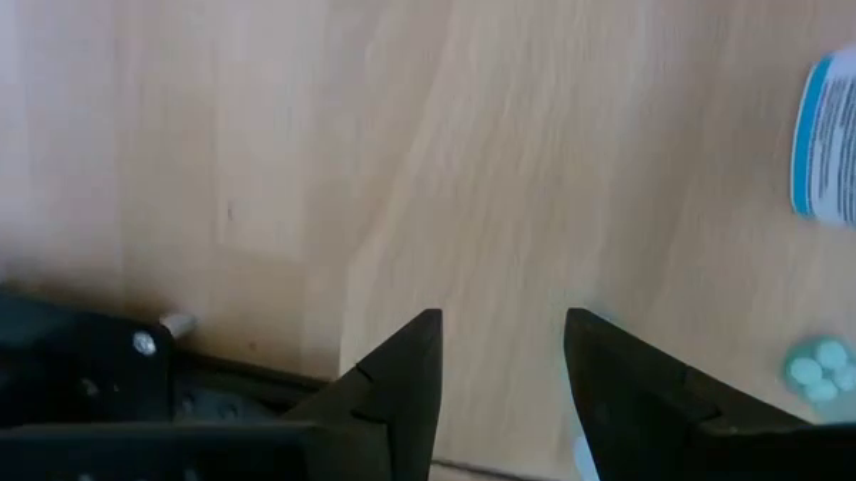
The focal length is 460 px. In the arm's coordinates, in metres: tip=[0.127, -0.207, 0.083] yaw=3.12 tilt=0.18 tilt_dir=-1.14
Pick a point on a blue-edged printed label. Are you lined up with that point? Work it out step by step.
Blue-edged printed label: pixel (852, 134)
Where the gripper would land: (501, 282)
Offset right in the image: about 0.085 m
Offset up in the image: about 0.048 m
Image right, in the arm's axes = (cos(yaw), sin(yaw)) = (cos(3.12), sin(3.12)) = (-1.000, 0.022)
Image up, in the arm's axes = (-sin(yaw), cos(yaw)) = (-0.022, -1.000)
Move = offset right * image right + offset up * image up = 0.085 * (-1.000, 0.022) + 0.048 * (-0.022, -1.000) = (-0.086, -0.046) m
Goal = tip + move = (0.127, -0.207) + (-0.086, -0.046) = (0.041, -0.253) m
Length of the move = sqrt((-0.086)^2 + (-0.046)^2) = 0.098 m
Lined up (within 0.02 m)? 0.098 >= 0.02, so no
